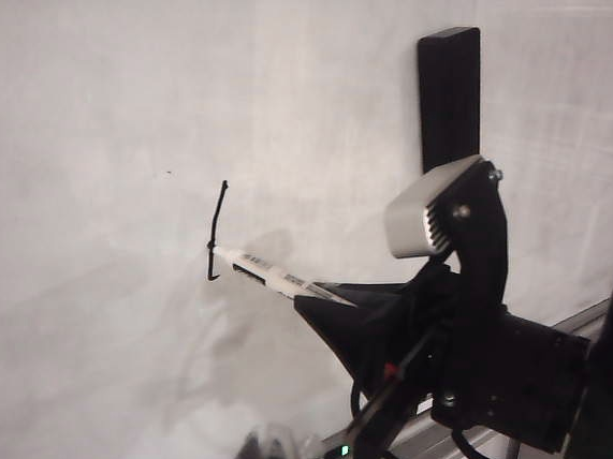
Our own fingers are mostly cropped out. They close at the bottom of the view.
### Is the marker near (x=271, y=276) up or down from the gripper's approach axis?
Down.

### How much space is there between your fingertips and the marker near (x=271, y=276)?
22.0 cm.

